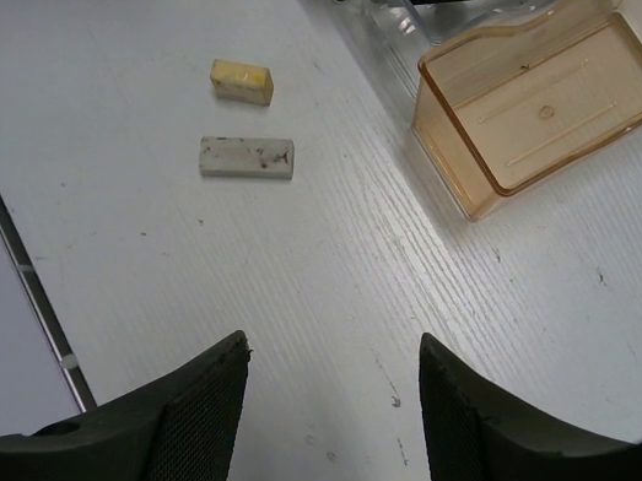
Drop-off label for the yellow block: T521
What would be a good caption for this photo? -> Two small blocks and a see-through amber container sit in front of a black gripper.
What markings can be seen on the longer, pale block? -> The longer, pale block has dark smudges on it.
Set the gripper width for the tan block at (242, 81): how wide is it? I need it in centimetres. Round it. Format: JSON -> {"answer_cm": 2}
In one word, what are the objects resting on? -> Table
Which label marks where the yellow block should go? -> The yellow block should go to T521.
